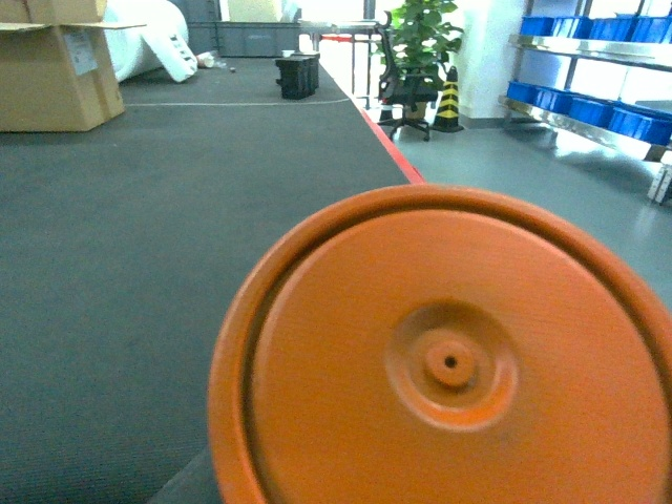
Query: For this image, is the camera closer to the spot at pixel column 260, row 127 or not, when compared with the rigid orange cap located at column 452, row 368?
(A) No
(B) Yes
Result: A
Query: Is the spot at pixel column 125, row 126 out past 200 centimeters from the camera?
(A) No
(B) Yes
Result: A
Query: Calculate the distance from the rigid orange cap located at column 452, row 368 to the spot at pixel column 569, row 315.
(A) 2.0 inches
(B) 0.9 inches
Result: B
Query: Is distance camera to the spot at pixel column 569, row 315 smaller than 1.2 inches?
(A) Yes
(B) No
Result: B
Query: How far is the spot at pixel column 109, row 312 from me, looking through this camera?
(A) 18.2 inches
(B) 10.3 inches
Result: A
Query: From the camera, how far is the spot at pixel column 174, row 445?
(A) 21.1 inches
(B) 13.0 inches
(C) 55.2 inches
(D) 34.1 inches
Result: B
